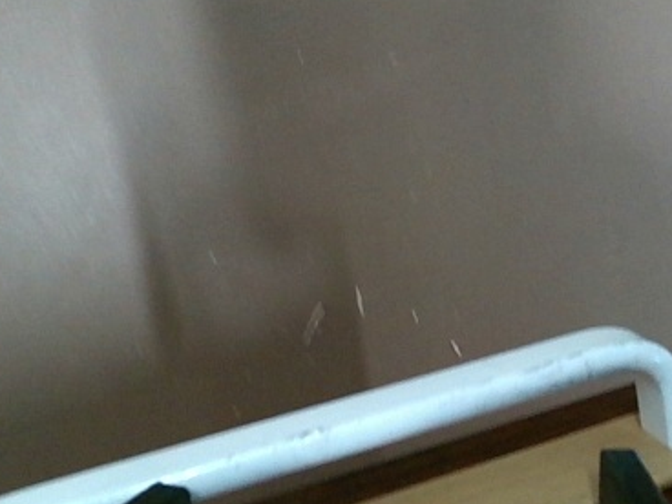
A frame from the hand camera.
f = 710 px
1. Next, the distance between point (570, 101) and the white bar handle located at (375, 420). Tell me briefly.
About 0.198 m, straight-line.
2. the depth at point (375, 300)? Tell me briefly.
0.300 m or so.
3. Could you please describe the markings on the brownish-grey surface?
It has several short, pale scratches or scuff marks.
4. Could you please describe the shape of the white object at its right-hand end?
It bends downwards in a rounded curve.
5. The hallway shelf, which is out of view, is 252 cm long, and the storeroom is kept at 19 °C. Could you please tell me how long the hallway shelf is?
The hallway shelf is 252 cm long.
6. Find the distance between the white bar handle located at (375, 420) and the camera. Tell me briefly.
Approximately 0.153 m.
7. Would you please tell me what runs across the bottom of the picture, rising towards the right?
A white bar or rail
